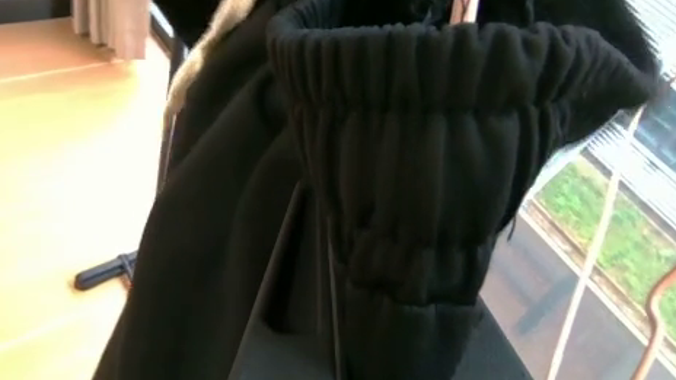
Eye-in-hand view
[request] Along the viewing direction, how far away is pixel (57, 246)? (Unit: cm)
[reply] Approximately 113.2 centimetres.
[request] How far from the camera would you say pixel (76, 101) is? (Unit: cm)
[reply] It's 144.4 centimetres away.
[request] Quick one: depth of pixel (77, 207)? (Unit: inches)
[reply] I'd say 47.9 inches.
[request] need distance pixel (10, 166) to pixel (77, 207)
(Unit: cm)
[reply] Approximately 22.7 centimetres.
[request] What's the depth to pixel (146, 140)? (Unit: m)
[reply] Approximately 1.439 metres.
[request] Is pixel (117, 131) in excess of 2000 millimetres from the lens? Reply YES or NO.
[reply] NO
